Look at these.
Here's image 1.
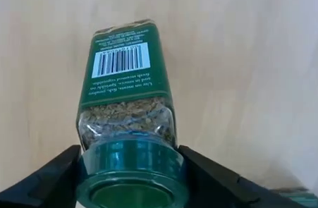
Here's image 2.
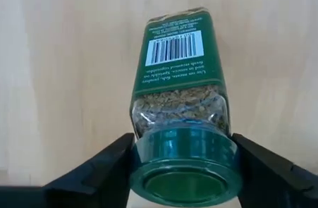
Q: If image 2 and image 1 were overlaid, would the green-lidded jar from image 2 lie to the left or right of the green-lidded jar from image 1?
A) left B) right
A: B)
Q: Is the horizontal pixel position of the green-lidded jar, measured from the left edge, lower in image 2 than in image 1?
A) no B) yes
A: A)
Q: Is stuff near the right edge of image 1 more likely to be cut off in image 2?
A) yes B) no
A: A)
